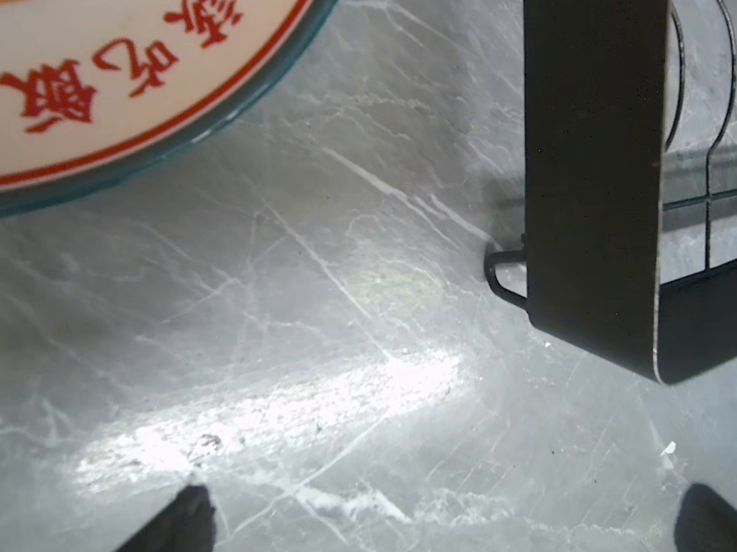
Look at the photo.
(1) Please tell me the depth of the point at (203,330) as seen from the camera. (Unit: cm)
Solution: 15
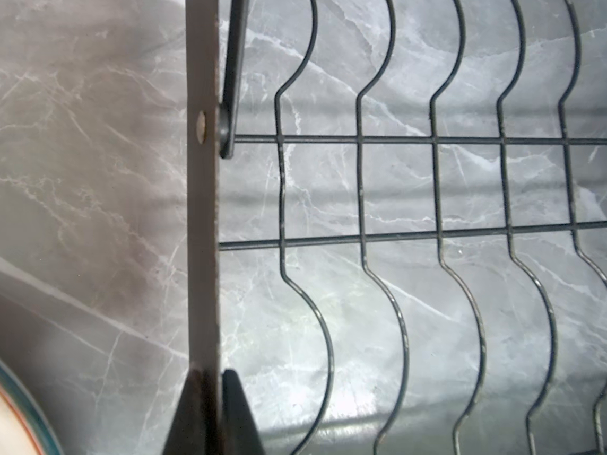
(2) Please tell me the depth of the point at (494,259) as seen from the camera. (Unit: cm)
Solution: 21
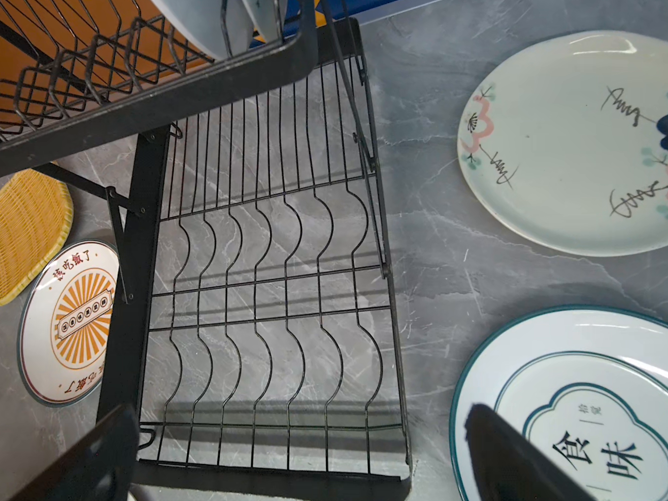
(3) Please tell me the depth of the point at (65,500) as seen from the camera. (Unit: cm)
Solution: 6
